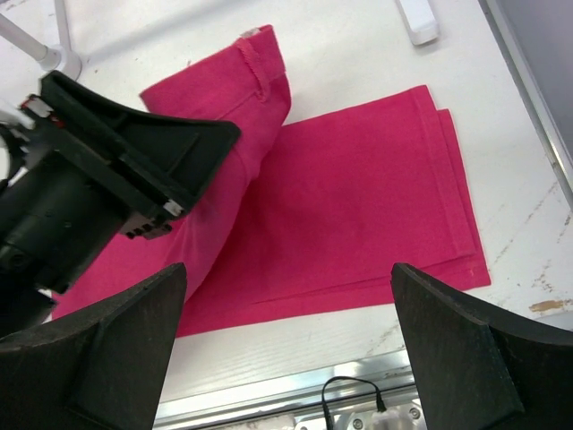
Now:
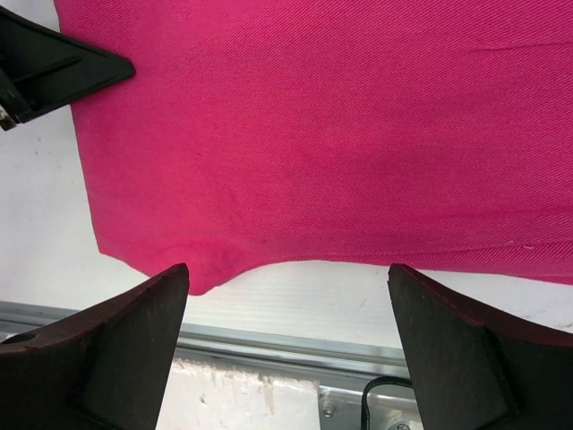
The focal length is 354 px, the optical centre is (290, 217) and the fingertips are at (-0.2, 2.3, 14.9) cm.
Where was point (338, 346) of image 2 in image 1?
[306, 379]
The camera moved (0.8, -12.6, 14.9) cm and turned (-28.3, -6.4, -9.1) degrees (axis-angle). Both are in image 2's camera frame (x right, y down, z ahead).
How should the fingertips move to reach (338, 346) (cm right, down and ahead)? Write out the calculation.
Same point in image 1: (306, 379)
Lens distortion: small
Without the rotation = (306, 379) rotated by (28.3, 6.4, 9.1) degrees = (333, 199)
Disparity in y = 199 - 346 = -147 px
Pixels from centre = 199 - 217 = -18 px
Depth = (focal length × move down - pixels from centre × move ahead) / disparity = (354 × (-12.6) - (-18) × 14.9) / (-147) = (-4460.4 - (-268.2)) / (-147) = -4192.2 / (-147) = 28.5 cm
Right of the camera = (x - centre x) × depth / focal length = (338 - 290) × 28.5 / 354 = 3.9 cm
Down from the camera = (y - centre y) × depth / focal length = (346 - 217) × 28.5 / 354 = 10.4 cm
Offset = (right, down, depth) - fingertips = (3.9, 10.4, 28.5) - (-0.2, 2.3, 14.9) = (4.1, 8.1, 13.6) cm
Between the fingers? no
